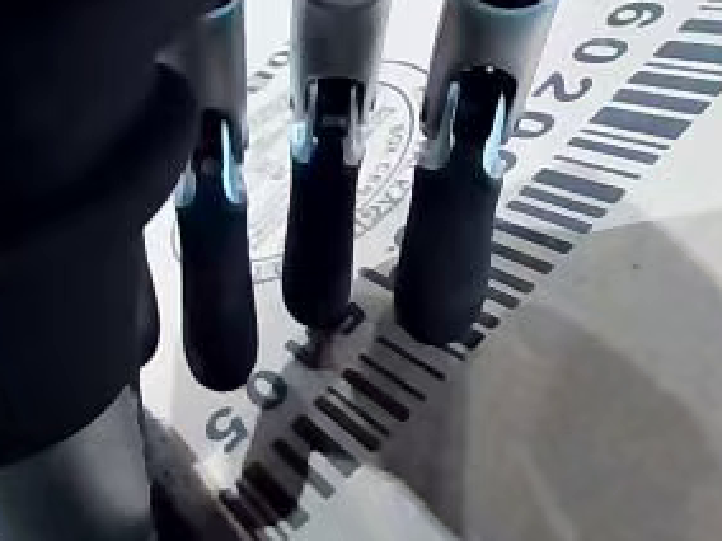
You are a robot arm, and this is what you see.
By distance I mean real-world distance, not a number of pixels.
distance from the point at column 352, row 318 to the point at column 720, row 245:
2.4 in.
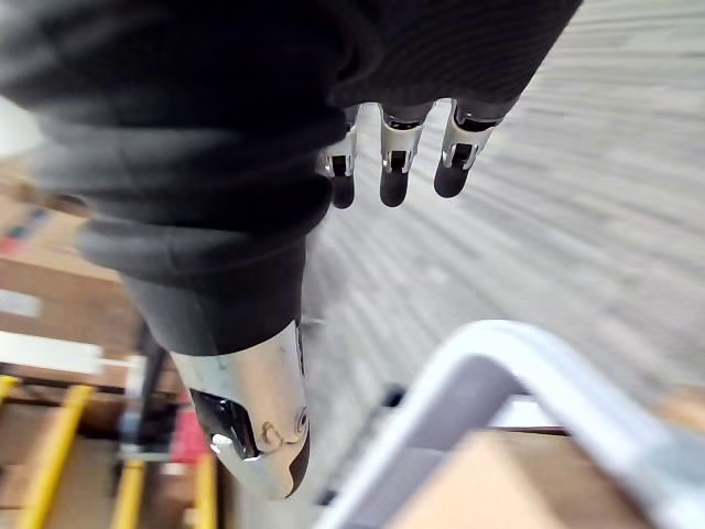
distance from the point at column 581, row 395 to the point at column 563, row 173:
32.0 in.
